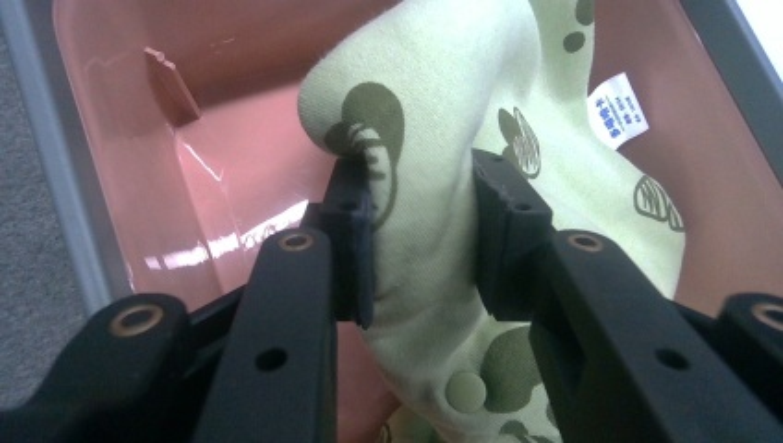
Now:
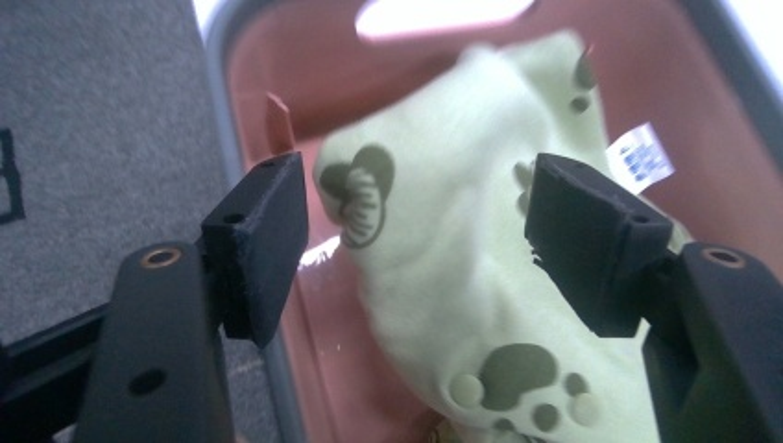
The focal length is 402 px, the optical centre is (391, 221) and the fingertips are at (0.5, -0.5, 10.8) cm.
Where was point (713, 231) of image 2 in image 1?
[678, 191]
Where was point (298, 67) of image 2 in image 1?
[178, 12]
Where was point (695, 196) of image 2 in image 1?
[664, 155]
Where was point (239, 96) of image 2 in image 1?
[81, 59]
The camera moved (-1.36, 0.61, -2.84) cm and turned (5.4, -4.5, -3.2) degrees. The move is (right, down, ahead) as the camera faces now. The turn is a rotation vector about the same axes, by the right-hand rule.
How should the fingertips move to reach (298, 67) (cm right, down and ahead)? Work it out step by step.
Same point in image 1: (178, 12)
Lens distortion: small
Corrected for the turn = (178, 12) rotated by (-5.4, 4.5, 3.2) degrees = (235, 55)
Shift in x = 235 - 298 = -63 px
Pixels from centre = 235 - 391 = -156 px
Depth = (focal length * move right - pixels from centre * move ahead) / shift = (402 * (-1.36) - (-156) * (-2.84)) / (-63) = (-546.72 - 443.04) / (-63) = -989.76 / (-63) = 15.7 cm
Right of the camera = (x - centre x) * depth / focal length = (298 - 391) * 15.7 / 402 = -3.6 cm
Down from the camera = (y - centre y) * depth / focal length = (67 - 221) * 15.7 / 402 = -6.0 cm
From the fingertips = (right, down, depth) - fingertips = (-3.6, -6.0, 15.7) - (0.5, -0.5, 10.8) = (-4.1, -5.5, 4.9) cm
Between the fingers? no
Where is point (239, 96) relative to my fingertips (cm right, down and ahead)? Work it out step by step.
Same point in image 1: (81, 59)
Lens distortion: small
Corrected for the turn = (81, 59) rotated by (-5.4, 4.5, 3.2) degrees = (145, 94)
Shift in x = 145 - 239 = -94 px
Pixels from centre = 145 - 391 = -246 px
Depth = (focal length * move right - pixels from centre * move ahead) / shift = (402 * (-1.36) - (-246) * (-2.84)) / (-94) = (-546.72 - 698.64) / (-94) = -1245.36 / (-94) = 13.2 cm
Right of the camera = (x - centre x) * depth / focal length = (239 - 391) * 13.2 / 402 = -5.0 cm
Down from the camera = (y - centre y) * depth / focal length = (96 - 221) * 13.2 / 402 = -4.1 cm
From the fingertips = (right, down, depth) - fingertips = (-5.0, -4.1, 13.2) - (0.5, -0.5, 10.8) = (-5.5, -3.6, 2.4) cm
Between the fingers? no
